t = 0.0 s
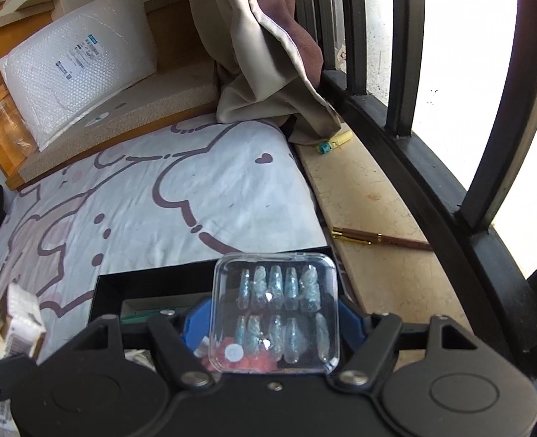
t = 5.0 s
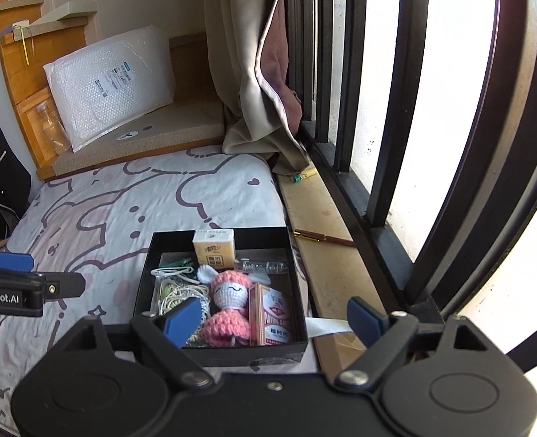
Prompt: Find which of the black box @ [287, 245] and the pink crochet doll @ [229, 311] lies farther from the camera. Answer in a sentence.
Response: The black box lies farther out.

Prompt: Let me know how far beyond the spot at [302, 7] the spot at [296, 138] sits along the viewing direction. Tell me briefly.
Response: Roughly 7.1 inches.

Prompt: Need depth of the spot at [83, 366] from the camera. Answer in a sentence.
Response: The camera is 1.9 inches from the spot at [83, 366].

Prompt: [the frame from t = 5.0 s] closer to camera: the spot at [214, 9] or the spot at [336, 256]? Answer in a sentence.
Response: That would be the spot at [336, 256].

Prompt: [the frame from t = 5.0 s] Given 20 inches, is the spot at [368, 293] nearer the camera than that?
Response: yep

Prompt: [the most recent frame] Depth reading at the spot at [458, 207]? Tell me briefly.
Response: 7.5 inches from the camera.

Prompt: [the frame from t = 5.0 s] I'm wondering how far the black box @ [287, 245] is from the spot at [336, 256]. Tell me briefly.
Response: Roughly 6.0 inches in a straight line.

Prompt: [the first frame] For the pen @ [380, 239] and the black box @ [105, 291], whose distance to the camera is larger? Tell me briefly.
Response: the pen

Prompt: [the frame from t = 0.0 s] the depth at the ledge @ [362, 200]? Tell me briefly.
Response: About 14.8 inches.

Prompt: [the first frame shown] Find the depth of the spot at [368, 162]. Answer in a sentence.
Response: The depth is 16.8 inches.

